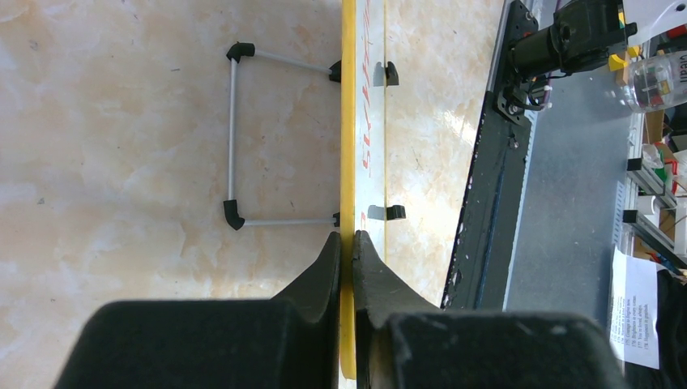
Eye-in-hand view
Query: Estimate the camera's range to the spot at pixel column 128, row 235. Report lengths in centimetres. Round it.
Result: Approximately 25cm.
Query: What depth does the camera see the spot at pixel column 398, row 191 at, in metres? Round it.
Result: Somewhere near 0.40m.
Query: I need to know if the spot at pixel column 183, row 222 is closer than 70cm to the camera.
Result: yes
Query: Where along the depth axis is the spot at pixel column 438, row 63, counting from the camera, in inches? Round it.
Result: Close to 18in.
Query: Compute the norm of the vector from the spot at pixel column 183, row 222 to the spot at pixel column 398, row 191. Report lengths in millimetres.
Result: Looks like 227mm.
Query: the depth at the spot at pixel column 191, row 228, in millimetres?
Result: The spot at pixel column 191, row 228 sits about 274mm away.
